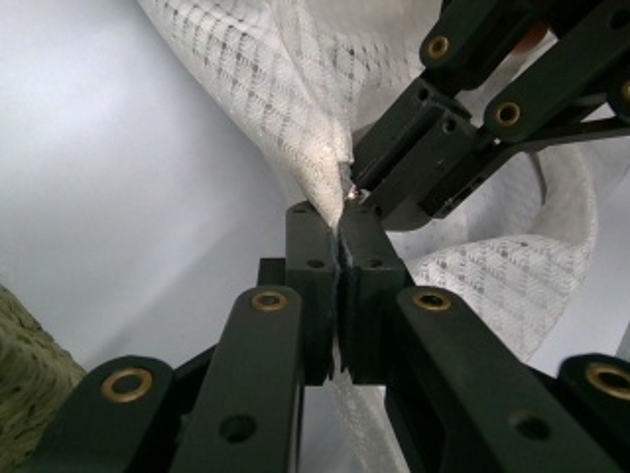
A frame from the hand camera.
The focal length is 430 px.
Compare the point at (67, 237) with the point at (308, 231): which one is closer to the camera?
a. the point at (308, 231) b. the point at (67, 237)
a
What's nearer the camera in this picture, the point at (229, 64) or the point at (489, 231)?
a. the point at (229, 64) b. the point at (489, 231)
a
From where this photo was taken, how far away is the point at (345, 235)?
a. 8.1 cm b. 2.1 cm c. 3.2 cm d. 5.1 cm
a
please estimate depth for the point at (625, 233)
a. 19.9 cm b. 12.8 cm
a
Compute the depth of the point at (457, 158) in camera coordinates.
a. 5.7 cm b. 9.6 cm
b
